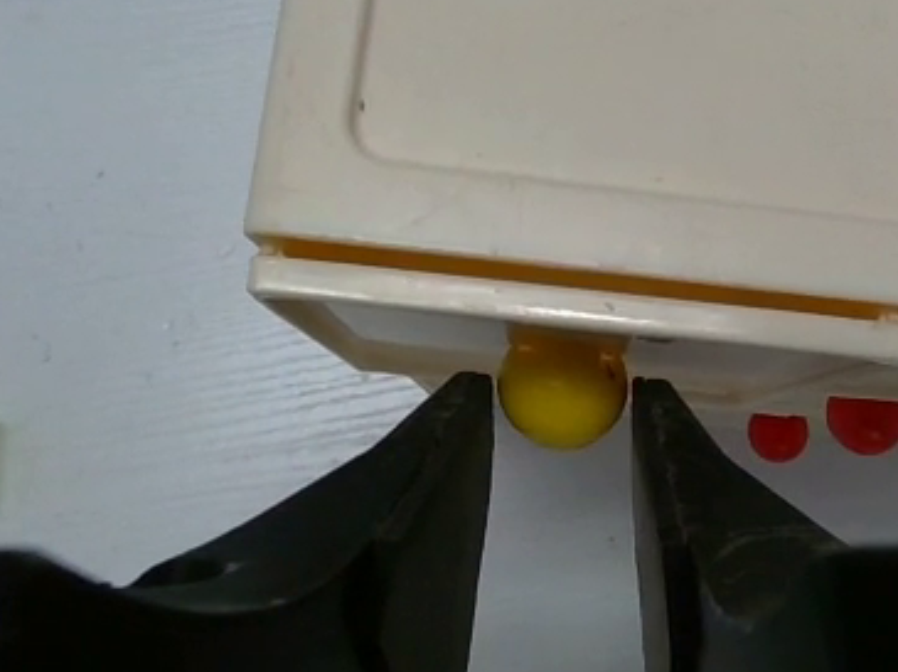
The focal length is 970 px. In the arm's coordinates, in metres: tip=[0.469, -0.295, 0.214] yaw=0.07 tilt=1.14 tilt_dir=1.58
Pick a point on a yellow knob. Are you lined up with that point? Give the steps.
Yellow knob: pixel (559, 385)
Spot straight below the gripper: (559, 398)
Gap right in the image ≈ -0.001 m
Gap up in the image ≈ 0.000 m
Image right, in the arm's axes = (cos(yaw), sin(yaw)) = (cos(0.07), sin(0.07)) = (0.998, 0.070)
Image up, in the arm's axes = (-sin(yaw), cos(yaw)) = (-0.070, 0.998)
Move = gap right × image right + gap up × image up = -0.001 × (0.998, 0.070) + 0.000 × (-0.070, 0.998) = (-0.001, 0.000) m
Target = tip + move = (0.469, -0.295) + (-0.001, 0.000) = (0.468, -0.295) m
Distance to move = √((-0.001)² + 0.000²) = 0.001 m
Lined up (within 0.02 m)? 0.001 < 0.02, so yes
